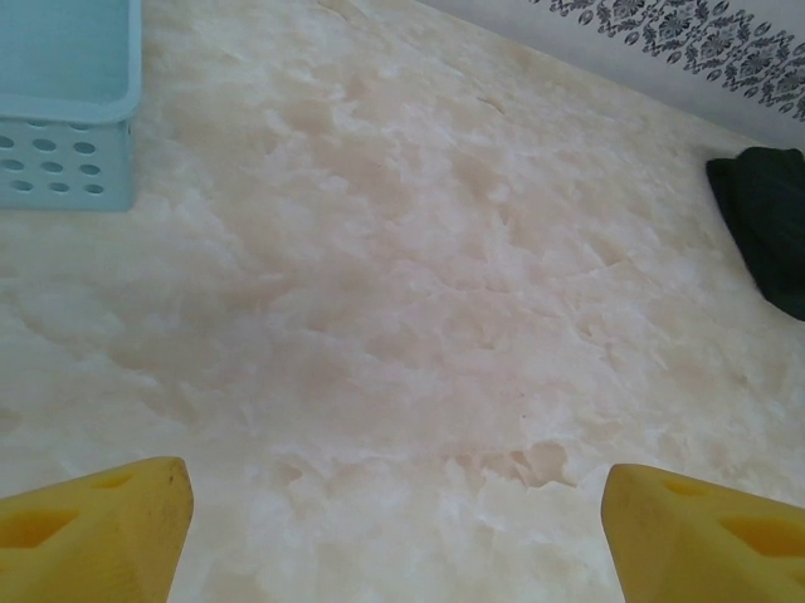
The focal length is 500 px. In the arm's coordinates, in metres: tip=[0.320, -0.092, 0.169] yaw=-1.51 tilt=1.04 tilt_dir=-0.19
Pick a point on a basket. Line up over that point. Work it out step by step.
Basket: pixel (71, 65)
Spot straight below the gripper: (260, 549)
Gap right in the picture ≈ -0.150 m
Gap up in the picture ≈ 0.253 m
Picture right, in the arm's axes = (cos(yaw), sin(yaw)) = (cos(-1.51), sin(-1.51)) = (0.061, -0.998)
Picture up, in the arm's axes = (-sin(yaw), cos(yaw)) = (0.998, 0.061)
Move = gap right × picture right + gap up × picture up = -0.150 × (0.061, -0.998) + 0.253 × (0.998, 0.061) = (0.243, 0.165) m
New position = tip + move = (0.320, -0.092) + (0.243, 0.165) = (0.563, 0.073) m
Length of the move = √(0.243² + 0.165²) = 0.294 m
Lined up to begin with (within 0.02 m)? 0.294 ≥ 0.02, so no
